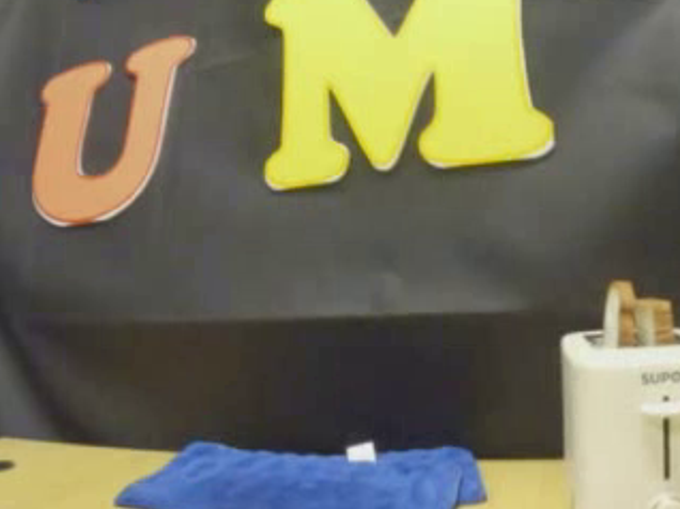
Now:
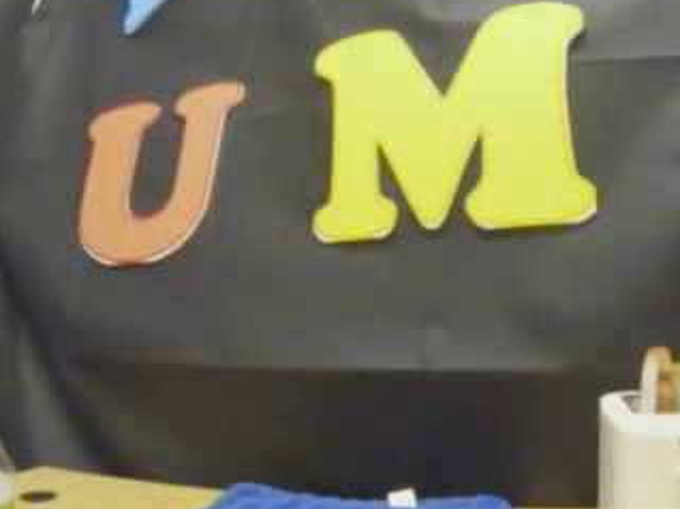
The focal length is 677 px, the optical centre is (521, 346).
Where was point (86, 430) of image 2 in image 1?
[43, 395]
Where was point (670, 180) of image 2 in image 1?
[630, 113]
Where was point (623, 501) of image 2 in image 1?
[586, 445]
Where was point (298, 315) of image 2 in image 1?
[251, 266]
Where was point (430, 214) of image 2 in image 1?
[383, 156]
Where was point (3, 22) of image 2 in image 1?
out of view
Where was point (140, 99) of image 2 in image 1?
[92, 59]
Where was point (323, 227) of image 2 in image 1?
[275, 175]
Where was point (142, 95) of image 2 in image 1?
[95, 55]
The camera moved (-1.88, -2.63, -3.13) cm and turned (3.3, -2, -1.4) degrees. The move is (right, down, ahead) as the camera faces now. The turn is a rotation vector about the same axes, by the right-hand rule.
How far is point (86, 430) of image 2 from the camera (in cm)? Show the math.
Match in image 1: (43, 395)
Lens distortion: too large to triangulate
Depth ≈ 91.5 cm
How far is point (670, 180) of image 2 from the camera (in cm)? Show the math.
Match in image 1: (630, 113)
Lens distortion: too large to triangulate
Depth ≈ 68.9 cm
